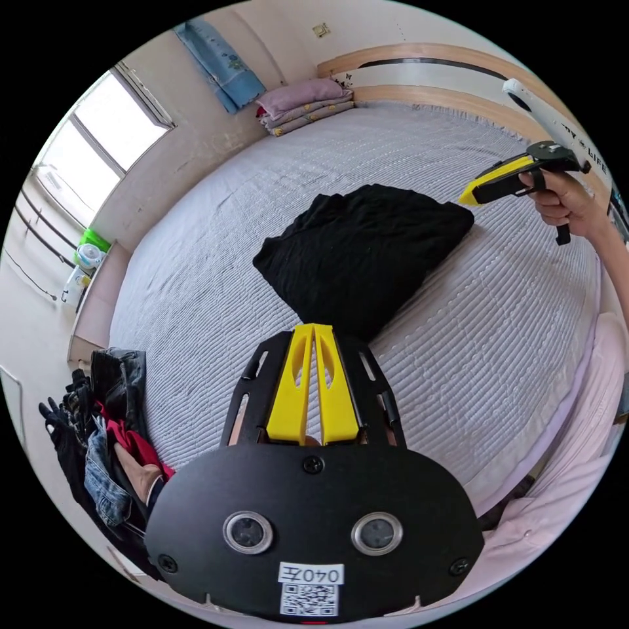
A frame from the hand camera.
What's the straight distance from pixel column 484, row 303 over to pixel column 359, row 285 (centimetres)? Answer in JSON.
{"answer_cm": 19.3}
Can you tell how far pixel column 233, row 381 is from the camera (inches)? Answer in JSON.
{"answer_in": 11.5}
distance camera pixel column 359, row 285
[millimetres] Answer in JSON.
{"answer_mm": 253}
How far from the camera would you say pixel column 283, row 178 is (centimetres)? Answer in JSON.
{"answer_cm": 56.5}
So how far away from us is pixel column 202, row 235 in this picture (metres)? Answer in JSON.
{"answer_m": 0.600}
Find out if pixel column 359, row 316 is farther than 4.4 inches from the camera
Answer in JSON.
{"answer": true}
